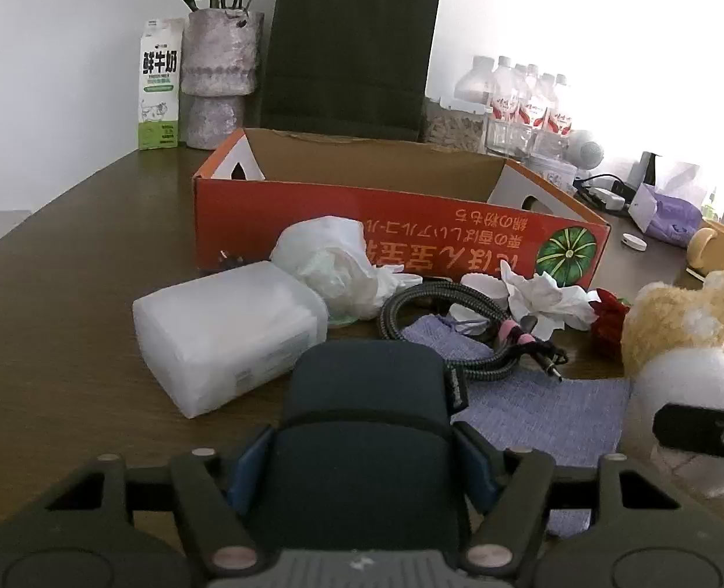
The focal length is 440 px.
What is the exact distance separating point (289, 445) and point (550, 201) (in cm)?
39.3

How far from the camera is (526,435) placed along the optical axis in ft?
0.660

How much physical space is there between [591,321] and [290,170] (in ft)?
1.200

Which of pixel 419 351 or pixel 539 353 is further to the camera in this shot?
pixel 539 353

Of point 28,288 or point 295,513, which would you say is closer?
point 295,513

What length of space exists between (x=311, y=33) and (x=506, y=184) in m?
0.383

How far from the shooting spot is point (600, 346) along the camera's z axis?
0.285 m

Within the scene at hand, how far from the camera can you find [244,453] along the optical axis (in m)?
0.110

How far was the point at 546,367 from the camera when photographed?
0.764 feet

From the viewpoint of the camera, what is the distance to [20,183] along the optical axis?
29.62 inches

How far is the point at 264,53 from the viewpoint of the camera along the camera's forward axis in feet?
2.135

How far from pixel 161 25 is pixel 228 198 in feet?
1.821

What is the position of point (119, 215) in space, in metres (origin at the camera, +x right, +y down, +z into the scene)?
(-0.254, -0.086, 0.402)

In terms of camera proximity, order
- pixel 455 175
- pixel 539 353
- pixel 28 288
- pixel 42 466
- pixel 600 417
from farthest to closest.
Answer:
pixel 455 175, pixel 28 288, pixel 539 353, pixel 600 417, pixel 42 466

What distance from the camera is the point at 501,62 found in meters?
0.689

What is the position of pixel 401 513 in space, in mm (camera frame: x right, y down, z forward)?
(10, 56, 102)

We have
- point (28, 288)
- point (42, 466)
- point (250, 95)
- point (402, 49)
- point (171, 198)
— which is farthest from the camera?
point (250, 95)

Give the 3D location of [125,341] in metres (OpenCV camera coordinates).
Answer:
(-0.144, 0.027, 0.236)

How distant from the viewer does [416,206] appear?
0.972ft

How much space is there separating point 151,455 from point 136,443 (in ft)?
0.036

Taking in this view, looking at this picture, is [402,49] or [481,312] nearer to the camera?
[481,312]

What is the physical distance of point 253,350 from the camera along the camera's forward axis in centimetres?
20.2

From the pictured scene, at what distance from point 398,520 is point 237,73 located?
689mm
